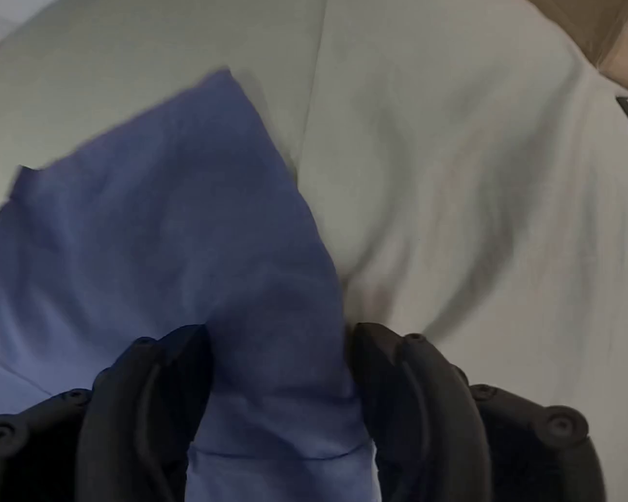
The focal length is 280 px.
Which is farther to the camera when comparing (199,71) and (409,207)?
(199,71)

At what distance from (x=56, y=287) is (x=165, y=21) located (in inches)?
9.75

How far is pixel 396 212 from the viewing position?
11.7 cm

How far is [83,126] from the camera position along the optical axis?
13.3 centimetres

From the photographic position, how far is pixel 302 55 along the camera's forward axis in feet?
0.483

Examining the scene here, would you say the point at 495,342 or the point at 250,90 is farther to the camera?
the point at 250,90

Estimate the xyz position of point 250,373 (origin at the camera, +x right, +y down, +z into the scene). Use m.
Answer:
(-0.025, 0.053, 0.109)

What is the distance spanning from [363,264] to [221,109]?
0.107 meters

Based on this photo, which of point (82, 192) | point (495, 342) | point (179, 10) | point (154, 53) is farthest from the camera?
point (179, 10)

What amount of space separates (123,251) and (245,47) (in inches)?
6.15

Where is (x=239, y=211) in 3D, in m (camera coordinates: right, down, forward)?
(-0.032, -0.017, 0.115)

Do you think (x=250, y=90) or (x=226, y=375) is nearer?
(x=226, y=375)

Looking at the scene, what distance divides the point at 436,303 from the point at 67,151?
9.20 inches

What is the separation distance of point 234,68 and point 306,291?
143mm

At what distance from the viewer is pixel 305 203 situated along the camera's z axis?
117 mm

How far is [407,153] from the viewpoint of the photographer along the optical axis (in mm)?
126

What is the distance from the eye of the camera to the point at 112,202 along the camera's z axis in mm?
122

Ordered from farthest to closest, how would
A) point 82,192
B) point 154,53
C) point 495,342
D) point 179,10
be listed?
point 179,10, point 154,53, point 82,192, point 495,342

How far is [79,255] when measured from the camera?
0.121 meters

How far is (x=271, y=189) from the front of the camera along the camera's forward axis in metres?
0.118

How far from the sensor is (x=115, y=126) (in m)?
0.130

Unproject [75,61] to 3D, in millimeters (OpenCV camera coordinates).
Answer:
(-240, -187, 160)

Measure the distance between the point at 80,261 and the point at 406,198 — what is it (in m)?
0.178
